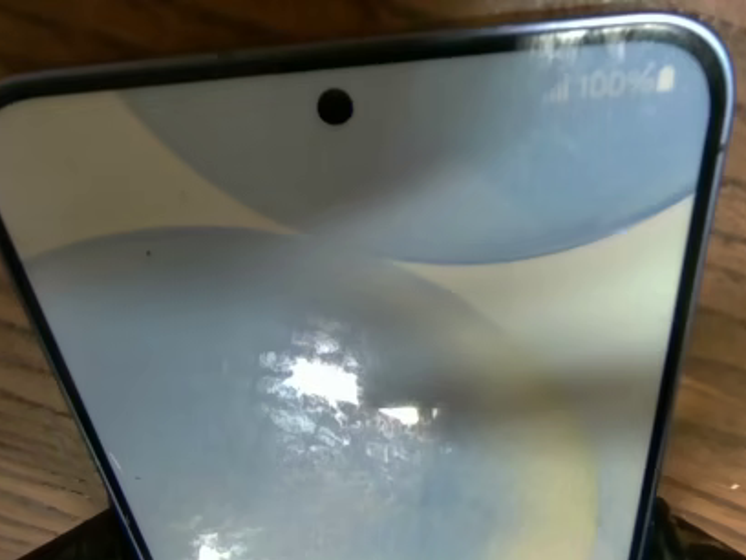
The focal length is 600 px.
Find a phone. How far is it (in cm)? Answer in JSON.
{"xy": [353, 240], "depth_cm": 6.4}
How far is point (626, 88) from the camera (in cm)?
5.8
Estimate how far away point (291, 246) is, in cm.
6.4
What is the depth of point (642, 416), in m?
0.076
